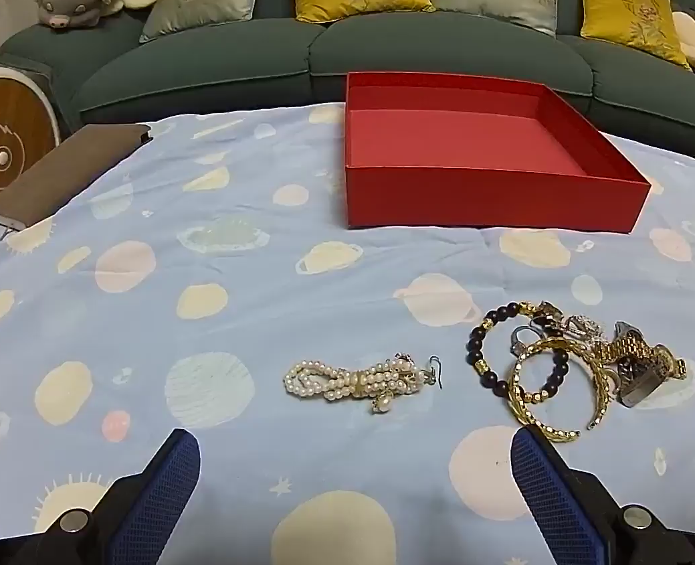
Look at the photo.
Q: How far is pixel column 475, row 55 from me, looking through this camera? A rough figure will do. Write numbers in words.
A: Eight hundred fifty-two millimetres.
Q: Estimate depth: pixel column 422, row 53. A rough figure will do. Write numbers in words.
A: Eight hundred sixty-three millimetres.
Q: Estimate the distance that separates pixel column 477, row 415 and pixel column 481, row 398. A rough figure will do. Write numbers in words.
A: Ten millimetres.
Q: Pixel column 475, row 55 is how far from pixel column 422, row 53? A rough figure will do. Write numbers in words.
A: One hundred twenty-nine millimetres.
Q: Let me know the depth of pixel column 481, row 398. A rough figure will do. Write numbers in words.
A: One hundred ninety-six millimetres.
Q: Pixel column 477, row 415 closer than pixel column 614, row 185? (yes/no)
A: Yes.
Q: If you measured straight from pixel column 405, row 489 to pixel column 614, row 185 with a ruler, what would you get? A rough figure will do. Write numbers in words.
A: Two hundred fifty-nine millimetres.
Q: How far is pixel column 664, row 270 from where the picture was taken? A rough figure will do. Write numbers in words.
A: Two hundred fifty-nine millimetres.
